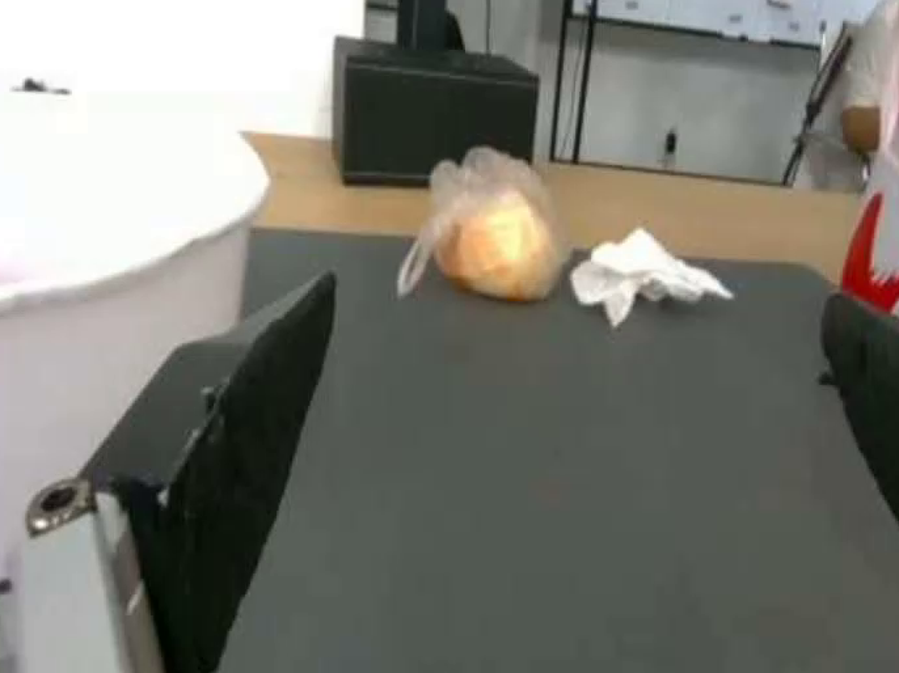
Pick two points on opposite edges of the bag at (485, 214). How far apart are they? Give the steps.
Physical size ≈ 11.0 cm
Edge pixels: (482, 293), (488, 148)
Size in the image = √((488 − 482)² + (293 − 148)²) = 145 px
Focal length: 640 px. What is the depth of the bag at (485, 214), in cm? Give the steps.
Depth = focal length × physical size ÷ size in the image = 640 × 11.0 ÷ 145 = 48.6 cm
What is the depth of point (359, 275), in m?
0.471
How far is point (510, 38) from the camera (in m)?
2.928
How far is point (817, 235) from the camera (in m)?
0.744
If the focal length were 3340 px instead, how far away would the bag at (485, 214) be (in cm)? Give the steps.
Depth = focal length × physical size ÷ size in the image = 3340 × 11.0 ÷ 145 = 253.4 cm
